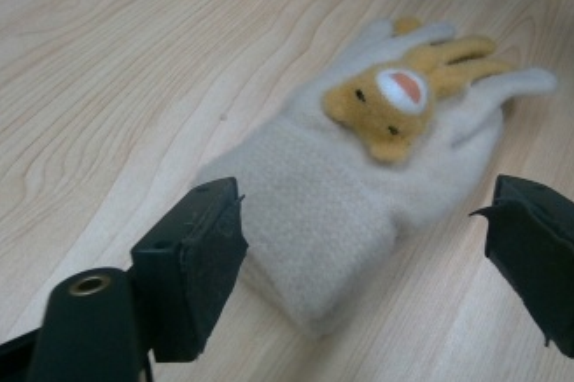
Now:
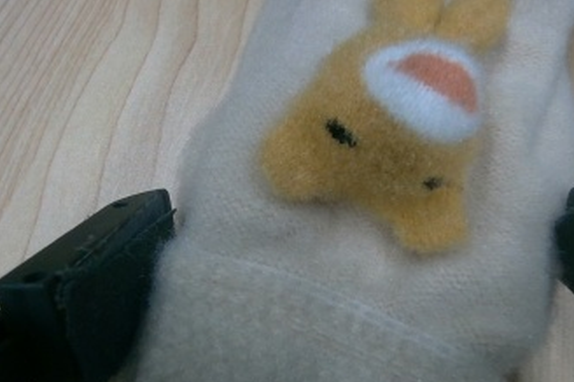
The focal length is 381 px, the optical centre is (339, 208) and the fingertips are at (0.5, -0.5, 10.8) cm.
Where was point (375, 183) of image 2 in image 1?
[368, 120]
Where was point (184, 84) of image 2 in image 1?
[293, 69]
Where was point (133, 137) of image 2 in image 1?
[257, 86]
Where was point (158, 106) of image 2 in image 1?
[275, 75]
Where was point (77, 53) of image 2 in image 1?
[243, 35]
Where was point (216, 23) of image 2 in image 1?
[321, 44]
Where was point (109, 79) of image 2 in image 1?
[255, 53]
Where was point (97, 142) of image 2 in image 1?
[237, 82]
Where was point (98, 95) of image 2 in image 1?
[246, 59]
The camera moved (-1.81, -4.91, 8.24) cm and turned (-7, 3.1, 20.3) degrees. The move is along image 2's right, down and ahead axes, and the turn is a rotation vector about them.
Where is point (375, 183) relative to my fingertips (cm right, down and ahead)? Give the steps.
Same point in image 1: (368, 120)
Lens distortion: small
Without the rotation = (368, 120) rotated by (7, -3.1, -20.3) degrees = (307, 69)
Shift in y = 69 - 183 = -114 px
Pixels from centre = 69 - 208 = -139 px
Depth = (focal length × move down - pixels from centre × move ahead) / shift = (381 × (-4.91) - (-139) × 8.24) / (-114) = (-1870.71 - (-1145.36)) / (-114) = -725.35 / (-114) = 6.4 cm
Right of the camera = (x - centre x) × depth / focal length = (375 - 339) × 6.4 / 381 = 0.6 cm
Down from the camera = (y - centre y) × depth / focal length = (183 - 208) × 6.4 / 381 = -0.4 cm
From the fingertips = (right, down, depth) - fingertips = (0.6, -0.4, 6.4) - (0.5, -0.5, 10.8) = (0.1, 0.1, -4.4) cm
Would closing now pinch that exact spot? maybe
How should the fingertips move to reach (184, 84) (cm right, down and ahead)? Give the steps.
Same point in image 1: (293, 69)
Lens distortion: small
Without the rotation = (293, 69) rotated by (7, -3.1, -20.3) degrees = (212, 43)
Shift in y = 43 - 84 = -41 px
Pixels from centre = 43 - 208 = -165 px
Depth = (focal length × move down - pixels from centre × move ahead) / shift = (381 × (-4.91) - (-165) × 8.24) / (-41) = (-1870.71 - (-1359.6)) / (-41) = -511.11 / (-41) = 12.5 cm
Right of the camera = (x - centre x) × depth / focal length = (184 - 339) × 12.5 / 381 = -5.1 cm
Down from the camera = (y - centre y) × depth / focal length = (84 - 208) × 12.5 / 381 = -4.1 cm
From the fingertips = (right, down, depth) - fingertips = (-5.1, -4.1, 12.5) - (0.5, -0.5, 10.8) = (-5.6, -3.6, 1.7) cm
Would closing now pinch that exact spot? no
